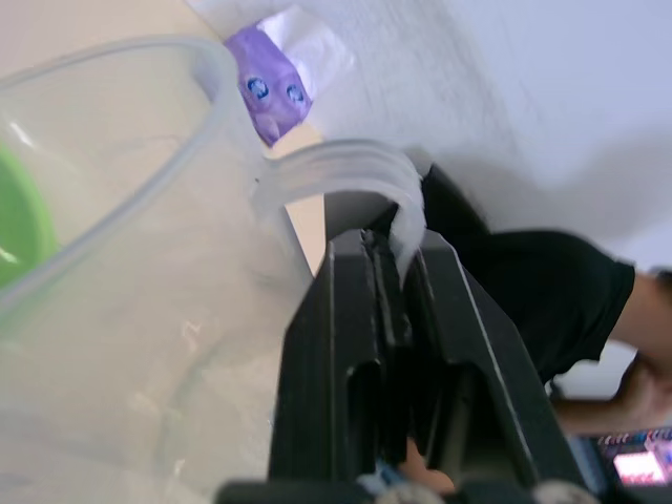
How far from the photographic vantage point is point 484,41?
554mm

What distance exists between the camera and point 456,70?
596mm

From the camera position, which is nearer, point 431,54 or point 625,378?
point 431,54

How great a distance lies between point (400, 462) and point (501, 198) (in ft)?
2.63

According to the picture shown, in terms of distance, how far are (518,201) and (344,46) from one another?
0.44 meters

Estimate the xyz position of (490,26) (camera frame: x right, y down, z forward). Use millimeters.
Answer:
(202, -292, 536)

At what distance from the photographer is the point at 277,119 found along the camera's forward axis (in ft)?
1.74

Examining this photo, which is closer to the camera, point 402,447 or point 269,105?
point 402,447

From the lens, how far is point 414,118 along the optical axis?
67.6 cm

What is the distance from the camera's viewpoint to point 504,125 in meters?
0.66

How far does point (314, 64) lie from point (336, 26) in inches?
2.28

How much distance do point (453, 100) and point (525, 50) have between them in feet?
0.39

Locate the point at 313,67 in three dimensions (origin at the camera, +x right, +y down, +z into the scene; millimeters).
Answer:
(-34, -258, 584)

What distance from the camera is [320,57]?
58.3 centimetres

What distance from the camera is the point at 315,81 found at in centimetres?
59.9

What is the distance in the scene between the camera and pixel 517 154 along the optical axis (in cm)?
70.5

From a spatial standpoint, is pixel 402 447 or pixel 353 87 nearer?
pixel 402 447
